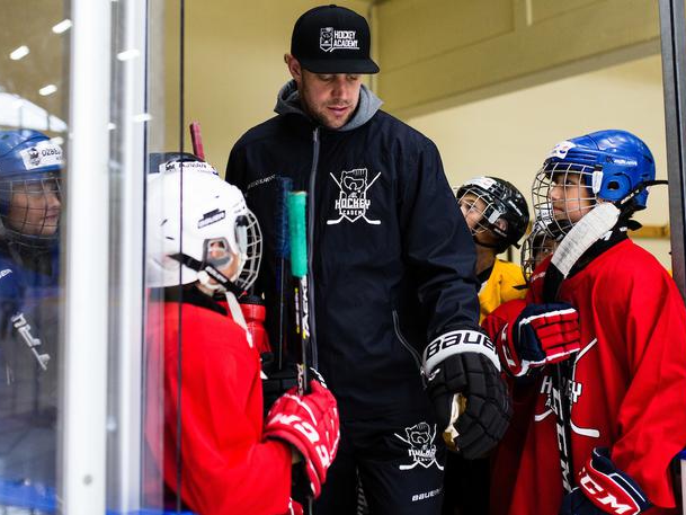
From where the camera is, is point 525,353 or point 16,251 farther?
point 525,353

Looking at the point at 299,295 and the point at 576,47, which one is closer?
the point at 299,295

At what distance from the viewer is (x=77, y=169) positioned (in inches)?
39.6

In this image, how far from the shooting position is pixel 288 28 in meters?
5.62

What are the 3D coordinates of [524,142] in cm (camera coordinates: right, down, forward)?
(152, -96, 678)

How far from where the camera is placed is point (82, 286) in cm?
100

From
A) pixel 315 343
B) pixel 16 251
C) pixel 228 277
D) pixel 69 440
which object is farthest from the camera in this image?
pixel 315 343

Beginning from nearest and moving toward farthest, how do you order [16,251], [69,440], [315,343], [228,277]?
[69,440] < [16,251] < [228,277] < [315,343]

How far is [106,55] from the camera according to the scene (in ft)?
3.38

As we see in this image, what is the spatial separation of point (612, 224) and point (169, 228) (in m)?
1.28

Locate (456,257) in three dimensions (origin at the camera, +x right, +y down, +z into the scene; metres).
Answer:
(0.27, 0.00, 1.92)

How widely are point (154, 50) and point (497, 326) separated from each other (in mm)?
1596

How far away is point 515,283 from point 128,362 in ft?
6.82

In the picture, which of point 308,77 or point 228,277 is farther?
point 308,77

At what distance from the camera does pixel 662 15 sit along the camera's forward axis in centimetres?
180

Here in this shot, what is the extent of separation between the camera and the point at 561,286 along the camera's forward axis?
6.94 feet

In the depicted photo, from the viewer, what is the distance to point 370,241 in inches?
76.7

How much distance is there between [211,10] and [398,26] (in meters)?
1.44

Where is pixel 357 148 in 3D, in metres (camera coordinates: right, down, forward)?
(0.04, -0.27, 2.00)

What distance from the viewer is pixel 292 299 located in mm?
1836

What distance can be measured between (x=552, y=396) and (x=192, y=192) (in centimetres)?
113

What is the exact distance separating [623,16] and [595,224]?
2.86 meters

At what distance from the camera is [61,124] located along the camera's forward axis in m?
1.04
